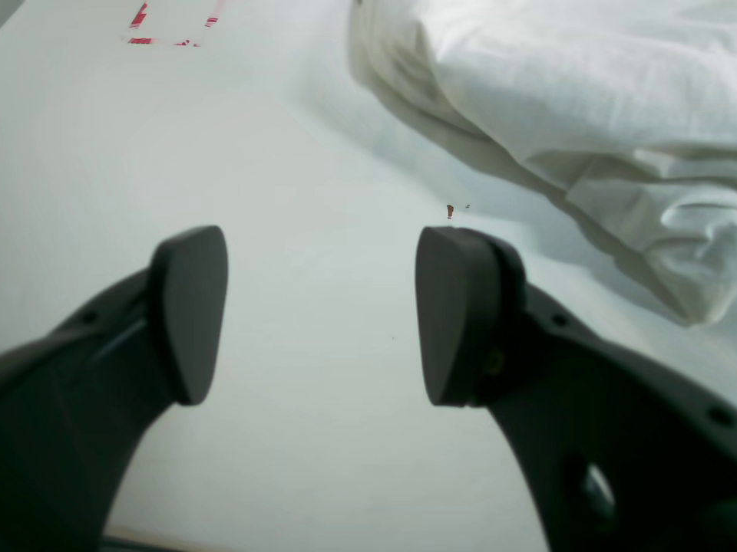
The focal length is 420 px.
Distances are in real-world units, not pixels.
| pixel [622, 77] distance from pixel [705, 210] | 8.1 centimeters |
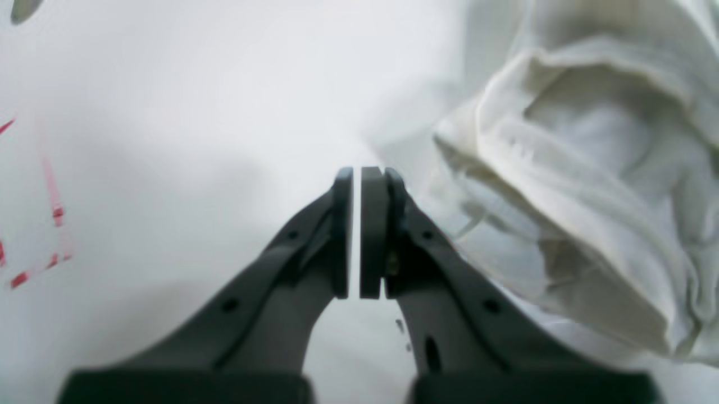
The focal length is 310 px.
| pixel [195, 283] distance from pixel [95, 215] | 10.7 centimeters |
